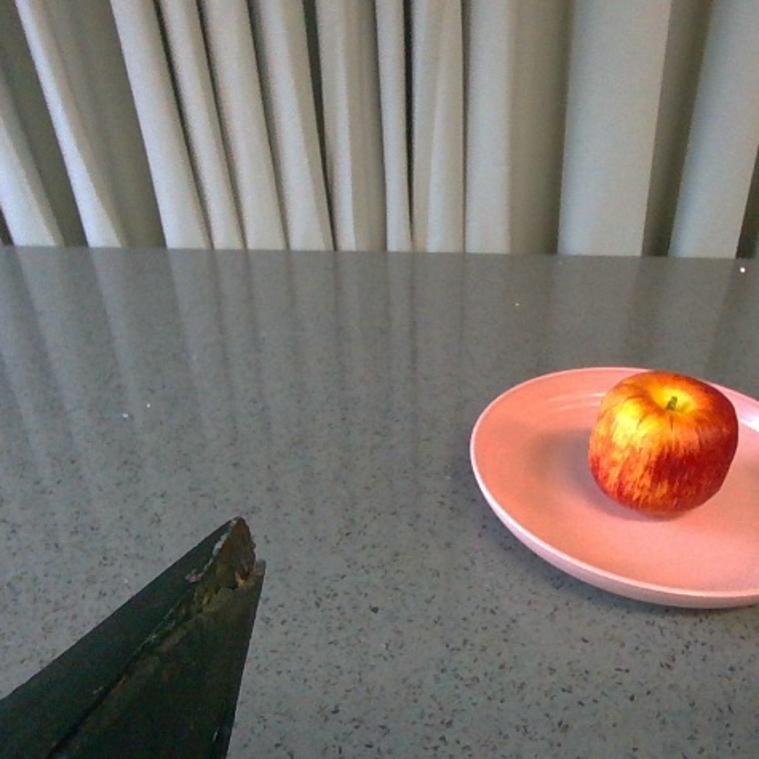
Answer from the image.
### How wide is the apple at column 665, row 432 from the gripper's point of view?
About 66 millimetres across.

